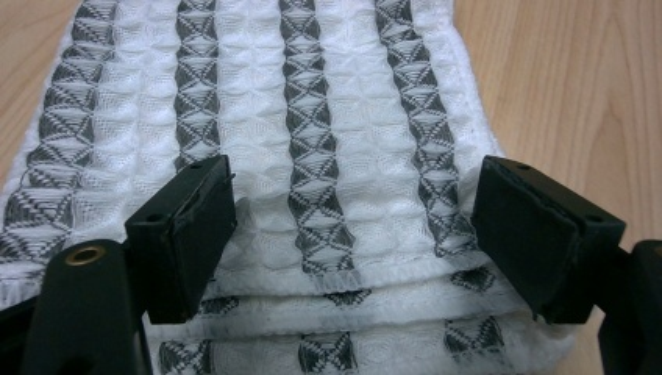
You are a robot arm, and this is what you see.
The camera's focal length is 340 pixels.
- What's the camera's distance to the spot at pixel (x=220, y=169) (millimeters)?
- Somewhere near 85 mm.
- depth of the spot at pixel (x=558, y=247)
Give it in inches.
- Somewhere near 2.6 in.
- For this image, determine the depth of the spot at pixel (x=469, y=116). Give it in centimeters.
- Depth: 11.8 cm.
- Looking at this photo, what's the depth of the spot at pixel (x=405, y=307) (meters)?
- Maybe 0.081 m.
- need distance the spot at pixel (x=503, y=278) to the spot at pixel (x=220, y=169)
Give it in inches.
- My estimate is 3.0 in.
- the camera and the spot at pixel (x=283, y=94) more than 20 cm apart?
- no
